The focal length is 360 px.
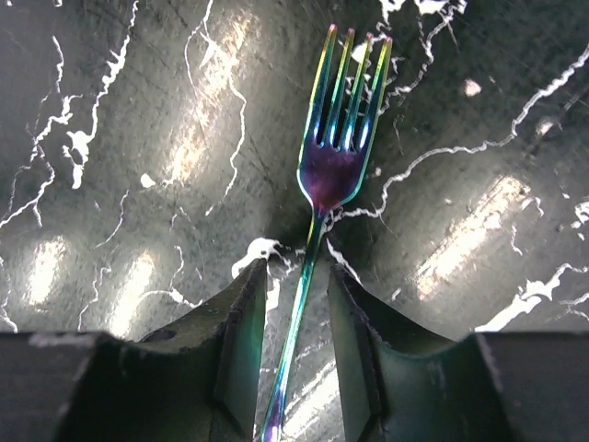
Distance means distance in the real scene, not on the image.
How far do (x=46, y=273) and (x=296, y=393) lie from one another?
14.3 centimetres

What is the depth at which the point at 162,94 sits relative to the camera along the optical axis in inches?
5.22

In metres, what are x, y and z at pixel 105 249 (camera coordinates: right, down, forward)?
(-0.091, 0.011, 0.168)

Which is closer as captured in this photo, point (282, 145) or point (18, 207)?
point (282, 145)

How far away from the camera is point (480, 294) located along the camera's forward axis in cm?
14.5

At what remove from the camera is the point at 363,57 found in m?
0.116

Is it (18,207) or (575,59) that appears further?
(18,207)

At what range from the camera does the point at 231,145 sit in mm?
136

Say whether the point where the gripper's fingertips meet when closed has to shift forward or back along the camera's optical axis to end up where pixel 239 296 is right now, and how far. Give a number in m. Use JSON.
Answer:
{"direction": "back", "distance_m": 0.044}

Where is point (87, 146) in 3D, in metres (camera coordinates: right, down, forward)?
(-0.086, -0.032, 0.147)

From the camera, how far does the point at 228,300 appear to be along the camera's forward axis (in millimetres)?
101

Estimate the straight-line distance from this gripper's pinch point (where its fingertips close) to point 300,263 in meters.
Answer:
0.006

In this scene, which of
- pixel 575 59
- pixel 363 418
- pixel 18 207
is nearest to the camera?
pixel 363 418

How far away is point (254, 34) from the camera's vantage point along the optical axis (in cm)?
11.9

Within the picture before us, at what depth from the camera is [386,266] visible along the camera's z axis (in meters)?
0.147

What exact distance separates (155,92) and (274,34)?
1.95 inches

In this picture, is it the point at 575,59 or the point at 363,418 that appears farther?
the point at 575,59

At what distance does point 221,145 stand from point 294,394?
0.133m

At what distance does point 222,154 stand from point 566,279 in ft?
0.461

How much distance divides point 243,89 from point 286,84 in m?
0.016

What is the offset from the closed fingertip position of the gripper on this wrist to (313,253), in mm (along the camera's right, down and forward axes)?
(8, -7, 1)

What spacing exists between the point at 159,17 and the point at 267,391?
0.579ft

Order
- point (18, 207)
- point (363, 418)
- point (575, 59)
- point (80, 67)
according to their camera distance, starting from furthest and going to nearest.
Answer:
point (18, 207) → point (80, 67) → point (575, 59) → point (363, 418)

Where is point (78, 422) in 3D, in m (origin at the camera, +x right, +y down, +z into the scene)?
(-0.019, 0.017, 0.031)

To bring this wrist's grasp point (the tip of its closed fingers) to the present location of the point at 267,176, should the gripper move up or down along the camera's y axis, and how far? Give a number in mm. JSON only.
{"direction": "up", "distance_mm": 38}

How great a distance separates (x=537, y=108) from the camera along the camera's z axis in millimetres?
114

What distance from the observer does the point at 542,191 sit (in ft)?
0.409
